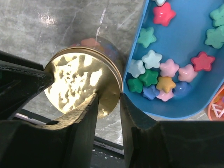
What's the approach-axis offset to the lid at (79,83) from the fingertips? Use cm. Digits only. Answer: 0.7
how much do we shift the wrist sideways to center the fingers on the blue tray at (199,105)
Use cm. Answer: right: 10.7
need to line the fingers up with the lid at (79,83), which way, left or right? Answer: left
